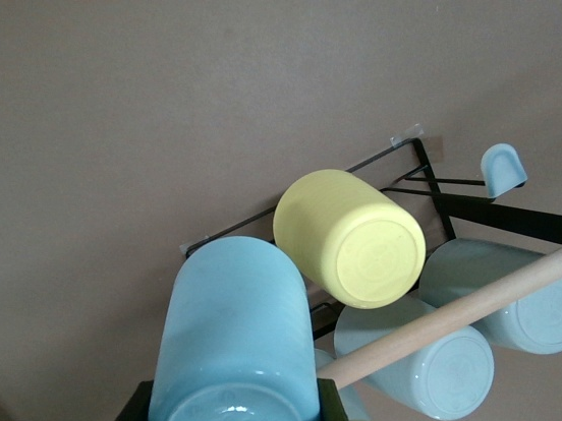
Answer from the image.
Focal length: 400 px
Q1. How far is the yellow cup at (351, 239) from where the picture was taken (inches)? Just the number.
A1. 7.8

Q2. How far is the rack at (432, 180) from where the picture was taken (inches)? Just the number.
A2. 14.0

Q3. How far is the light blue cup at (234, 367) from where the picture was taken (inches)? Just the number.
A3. 4.8

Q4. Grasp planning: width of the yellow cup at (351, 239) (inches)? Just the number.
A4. 2.4

